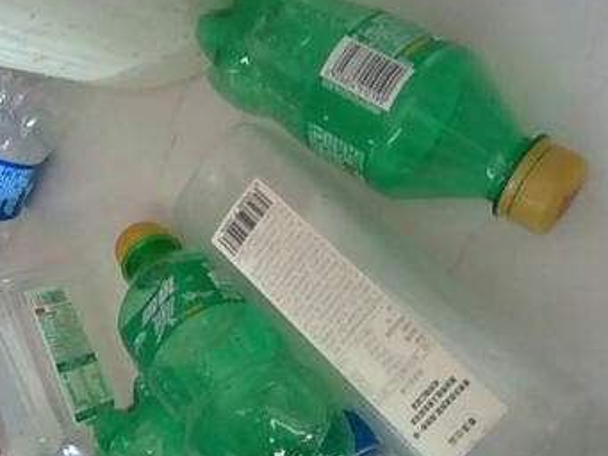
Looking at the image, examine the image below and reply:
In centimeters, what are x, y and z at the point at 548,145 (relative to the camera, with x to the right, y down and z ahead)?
(8.1, -2.7, 24.3)

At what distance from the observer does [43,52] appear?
0.289 metres

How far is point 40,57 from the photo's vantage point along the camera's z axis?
0.296m

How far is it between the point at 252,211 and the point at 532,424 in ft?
0.410

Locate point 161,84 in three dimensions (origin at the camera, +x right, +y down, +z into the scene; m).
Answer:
(-0.075, -0.075, 0.364)

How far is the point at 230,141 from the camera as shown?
11.31 inches

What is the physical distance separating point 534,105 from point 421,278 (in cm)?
8.5

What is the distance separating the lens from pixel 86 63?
311 millimetres

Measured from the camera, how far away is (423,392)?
0.779ft

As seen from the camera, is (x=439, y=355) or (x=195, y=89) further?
(x=195, y=89)

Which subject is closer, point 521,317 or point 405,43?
point 405,43

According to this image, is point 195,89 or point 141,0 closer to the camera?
point 141,0

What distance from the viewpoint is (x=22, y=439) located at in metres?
0.327

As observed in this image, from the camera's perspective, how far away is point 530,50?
0.938 feet

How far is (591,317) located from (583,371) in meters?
0.020

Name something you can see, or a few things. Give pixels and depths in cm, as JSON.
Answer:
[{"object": "green bottle", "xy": [225, 371], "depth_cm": 25.6}]

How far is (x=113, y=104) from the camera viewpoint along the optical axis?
1.271 ft

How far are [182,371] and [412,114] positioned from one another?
0.415 feet
